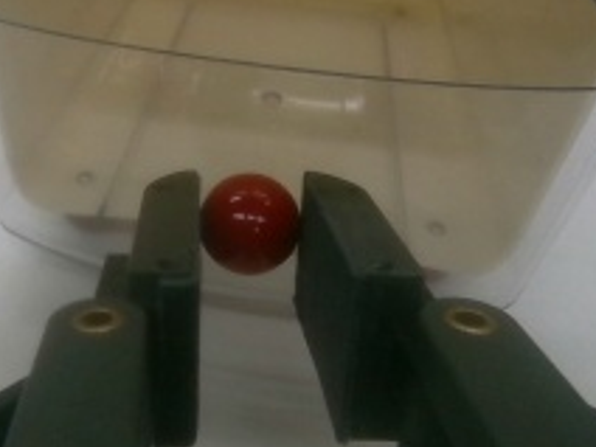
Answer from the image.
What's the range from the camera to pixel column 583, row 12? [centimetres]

12.9 centimetres

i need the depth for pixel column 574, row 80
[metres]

0.129 metres

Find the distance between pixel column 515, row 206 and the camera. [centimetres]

15.5 centimetres

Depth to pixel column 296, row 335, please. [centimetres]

15.7 centimetres

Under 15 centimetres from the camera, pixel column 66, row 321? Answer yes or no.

yes

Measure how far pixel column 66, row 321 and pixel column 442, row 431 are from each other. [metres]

0.043 metres

